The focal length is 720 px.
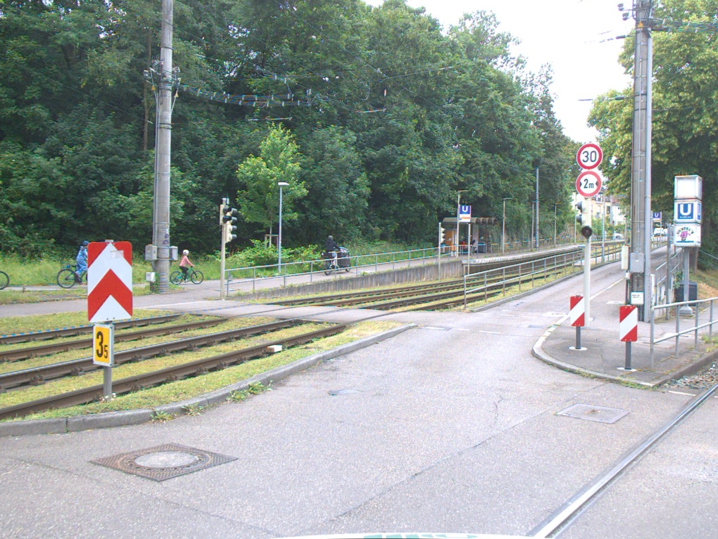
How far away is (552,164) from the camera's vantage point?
73.5 meters

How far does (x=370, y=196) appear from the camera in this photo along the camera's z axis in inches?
1657

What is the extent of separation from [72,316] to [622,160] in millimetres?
26328

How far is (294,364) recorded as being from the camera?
10079 mm

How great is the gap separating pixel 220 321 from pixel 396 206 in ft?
97.1

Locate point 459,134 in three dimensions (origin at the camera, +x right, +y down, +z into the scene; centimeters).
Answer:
(779, -1002, 5600)

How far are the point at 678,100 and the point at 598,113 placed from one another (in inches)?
227

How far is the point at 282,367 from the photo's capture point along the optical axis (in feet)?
32.2

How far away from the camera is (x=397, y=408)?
7.70 meters

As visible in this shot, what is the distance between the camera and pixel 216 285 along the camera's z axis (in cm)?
2842

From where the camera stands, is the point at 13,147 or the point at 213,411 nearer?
the point at 213,411

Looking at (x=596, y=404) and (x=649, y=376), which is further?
(x=649, y=376)

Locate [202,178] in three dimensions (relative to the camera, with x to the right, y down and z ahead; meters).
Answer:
(-8.66, -4.78, 40.39)

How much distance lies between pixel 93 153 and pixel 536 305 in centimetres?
2615

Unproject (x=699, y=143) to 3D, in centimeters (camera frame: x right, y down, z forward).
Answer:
(1478, -523, 3099)

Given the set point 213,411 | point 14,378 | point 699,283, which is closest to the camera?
point 213,411

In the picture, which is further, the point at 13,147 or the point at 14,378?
the point at 13,147

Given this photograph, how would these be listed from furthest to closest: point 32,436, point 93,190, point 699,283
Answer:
1. point 93,190
2. point 699,283
3. point 32,436

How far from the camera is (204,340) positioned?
14.1m

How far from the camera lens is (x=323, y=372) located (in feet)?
33.5

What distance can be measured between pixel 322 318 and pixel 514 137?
43.7m

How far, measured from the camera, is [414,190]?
48.1 m

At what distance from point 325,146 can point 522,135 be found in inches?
1169
